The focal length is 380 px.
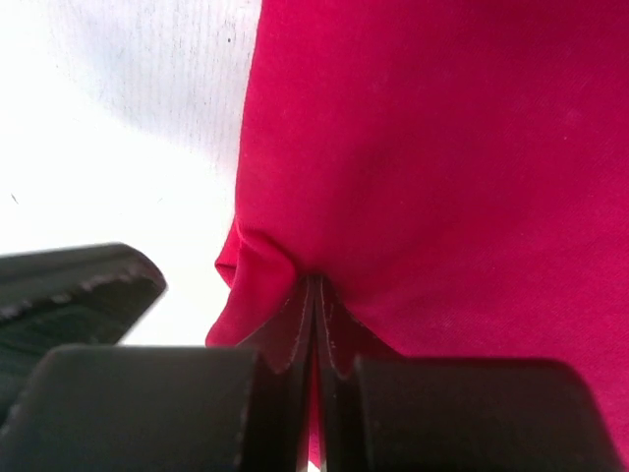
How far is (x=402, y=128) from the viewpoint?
121 millimetres

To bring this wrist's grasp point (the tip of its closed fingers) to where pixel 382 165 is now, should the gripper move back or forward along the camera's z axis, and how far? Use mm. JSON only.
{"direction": "back", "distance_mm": 22}

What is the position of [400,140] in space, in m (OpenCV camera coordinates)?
(0.025, -0.032, 0.123)

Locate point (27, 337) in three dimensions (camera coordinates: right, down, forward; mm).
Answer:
(-60, 20, 76)

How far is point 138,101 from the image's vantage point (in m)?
0.169

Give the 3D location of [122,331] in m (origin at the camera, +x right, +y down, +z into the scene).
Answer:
(-0.050, 0.023, 0.096)

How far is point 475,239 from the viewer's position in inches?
4.96

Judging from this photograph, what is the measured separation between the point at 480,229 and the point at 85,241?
21.3cm

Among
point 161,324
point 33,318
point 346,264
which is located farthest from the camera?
point 161,324

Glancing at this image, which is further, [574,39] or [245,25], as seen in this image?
[245,25]

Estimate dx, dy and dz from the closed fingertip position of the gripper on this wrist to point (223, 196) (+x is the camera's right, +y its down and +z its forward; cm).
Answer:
(-4.3, -3.7, 2.3)

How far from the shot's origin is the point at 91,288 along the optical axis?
0.083 metres

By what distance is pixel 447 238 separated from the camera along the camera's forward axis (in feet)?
0.423

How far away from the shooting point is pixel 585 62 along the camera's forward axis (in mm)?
100

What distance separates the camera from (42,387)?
0.032 m

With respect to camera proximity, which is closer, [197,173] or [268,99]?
[268,99]

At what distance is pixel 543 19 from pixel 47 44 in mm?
202

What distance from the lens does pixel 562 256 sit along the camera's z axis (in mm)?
120

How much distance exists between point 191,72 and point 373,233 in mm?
98

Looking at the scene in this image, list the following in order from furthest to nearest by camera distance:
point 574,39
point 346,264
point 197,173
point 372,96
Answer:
point 197,173 > point 346,264 > point 372,96 > point 574,39

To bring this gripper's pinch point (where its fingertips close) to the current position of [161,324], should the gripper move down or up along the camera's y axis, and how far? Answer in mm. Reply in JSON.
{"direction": "down", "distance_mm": 32}

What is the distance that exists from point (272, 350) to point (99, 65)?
0.162 m

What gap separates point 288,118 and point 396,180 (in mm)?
43

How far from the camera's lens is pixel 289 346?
0.080m

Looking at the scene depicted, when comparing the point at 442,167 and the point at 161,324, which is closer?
the point at 442,167

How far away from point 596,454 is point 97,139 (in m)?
0.215

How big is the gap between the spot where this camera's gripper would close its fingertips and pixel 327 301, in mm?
38
